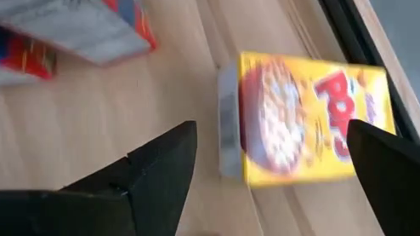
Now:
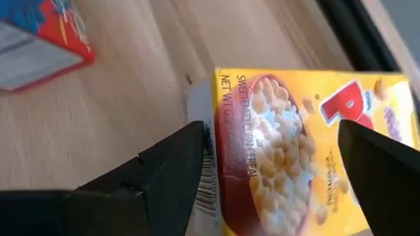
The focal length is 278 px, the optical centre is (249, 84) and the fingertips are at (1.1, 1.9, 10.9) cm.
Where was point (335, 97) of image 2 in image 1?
[325, 80]
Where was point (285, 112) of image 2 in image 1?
[287, 86]
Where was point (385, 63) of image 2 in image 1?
[371, 57]
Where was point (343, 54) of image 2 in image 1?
[338, 47]
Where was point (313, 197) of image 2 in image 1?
[304, 146]
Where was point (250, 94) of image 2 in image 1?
[263, 72]
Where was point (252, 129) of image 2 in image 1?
[264, 95]
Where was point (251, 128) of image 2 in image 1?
[263, 94]
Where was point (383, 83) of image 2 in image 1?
[365, 74]
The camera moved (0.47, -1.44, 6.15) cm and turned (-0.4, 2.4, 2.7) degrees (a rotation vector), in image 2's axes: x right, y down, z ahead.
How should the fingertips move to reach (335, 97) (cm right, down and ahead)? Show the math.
In image 1: (325, 80)
Lens distortion: small
Corrected for the turn = (325, 80) rotated by (0.4, -2.4, -2.7) degrees = (312, 75)
Parallax in x = 312 - 335 = -23 px
Pixels from centre = 312 - 249 = 63 px
Depth = (focal length * move right - pixels from centre * move ahead) / parallax = (278 * 0.47 - 63 * 6.15) / (-23) = (130.66 - 387.45) / (-23) = -256.79 / (-23) = 11.2 cm
Right of the camera = (x - centre x) * depth / focal length = (335 - 249) * 11.2 / 278 = 3.5 cm
Down from the camera = (y - centre y) * depth / focal length = (97 - 84) * 11.2 / 278 = 0.5 cm
From the fingertips = (right, down, depth) - fingertips = (3.5, 0.5, 11.2) - (1.1, 1.9, 10.9) = (2.4, -1.4, 0.3) cm
Would closing now pinch that exact spot? maybe
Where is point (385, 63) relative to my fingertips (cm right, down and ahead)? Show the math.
In image 1: (371, 57)
Lens distortion: small
Corrected for the turn = (371, 57) rotated by (0.4, -2.4, -2.7) degrees = (356, 50)
Parallax in x = 356 - 385 = -29 px
Pixels from centre = 356 - 249 = 107 px
Depth = (focal length * move right - pixels from centre * move ahead) / parallax = (278 * 0.47 - 107 * 6.15) / (-29) = (130.66 - 658.05) / (-29) = -527.39 / (-29) = 18.2 cm
Right of the camera = (x - centre x) * depth / focal length = (385 - 249) * 18.2 / 278 = 8.9 cm
Down from the camera = (y - centre y) * depth / focal length = (63 - 84) * 18.2 / 278 = -1.4 cm
From the fingertips = (right, down, depth) - fingertips = (8.9, -1.4, 18.2) - (1.1, 1.9, 10.9) = (7.8, -3.3, 7.3) cm
Would closing now pinch that exact spot? no
